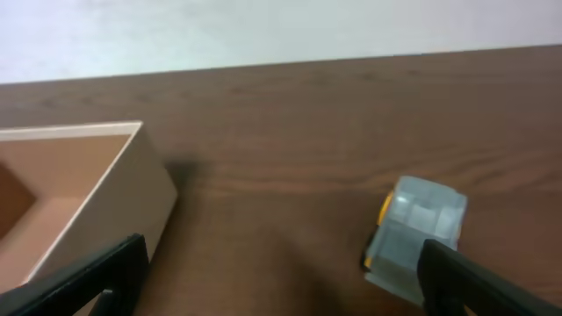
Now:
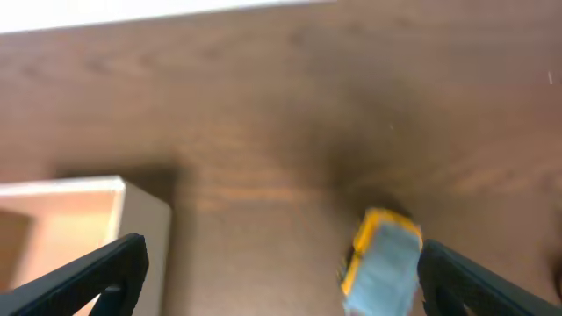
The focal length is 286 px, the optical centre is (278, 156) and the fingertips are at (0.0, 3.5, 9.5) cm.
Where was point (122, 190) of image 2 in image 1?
[139, 131]
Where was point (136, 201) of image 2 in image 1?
[146, 152]
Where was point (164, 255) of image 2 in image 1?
[160, 232]
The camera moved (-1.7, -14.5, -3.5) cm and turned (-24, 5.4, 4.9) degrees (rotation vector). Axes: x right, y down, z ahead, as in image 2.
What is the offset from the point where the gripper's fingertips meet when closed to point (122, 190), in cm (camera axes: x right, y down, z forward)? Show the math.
In image 1: (139, 131)
Lens distortion: small
Corrected for the turn = (139, 131) rotated by (24, -5.4, -4.9) degrees = (74, 9)
Shift in y = 9 - 190 = -181 px
Pixels from centre = 9 - 156 = -147 px
Depth = (focal length * move down - pixels from centre * move ahead) / shift = (286 * (-14.5) - (-147) * (-3.5)) / (-181) = (-4147 - 514.5) / (-181) = -4661.5 / (-181) = 25.8 cm
Right of the camera = (x - centre x) * depth / focal length = (122 - 278) * 25.8 / 286 = -14.1 cm
Down from the camera = (y - centre y) * depth / focal length = (190 - 156) * 25.8 / 286 = 3.1 cm
From the fingertips = (right, down, depth) - fingertips = (-14.1, 3.1, 25.8) - (0.0, 3.5, 9.5) = (-14.1, -0.4, 16.3) cm
If I closed now, would that point be between the fingertips? no
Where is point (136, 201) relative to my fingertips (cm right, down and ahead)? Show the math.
In image 1: (146, 152)
Lens distortion: small
Corrected for the turn = (146, 152) rotated by (24, -5.4, -4.9) degrees = (91, 35)
Shift in y = 35 - 201 = -166 px
Pixels from centre = 35 - 156 = -121 px
Depth = (focal length * move down - pixels from centre * move ahead) / shift = (286 * (-14.5) - (-121) * (-3.5)) / (-166) = (-4147 - 423.5) / (-166) = -4570.5 / (-166) = 27.5 cm
Right of the camera = (x - centre x) * depth / focal length = (136 - 278) * 27.5 / 286 = -13.7 cm
Down from the camera = (y - centre y) * depth / focal length = (201 - 156) * 27.5 / 286 = 4.3 cm
From the fingertips = (right, down, depth) - fingertips = (-13.7, 4.3, 27.5) - (0.0, 3.5, 9.5) = (-13.7, 0.8, 18.0) cm
If I closed now, would that point be between the fingertips? no
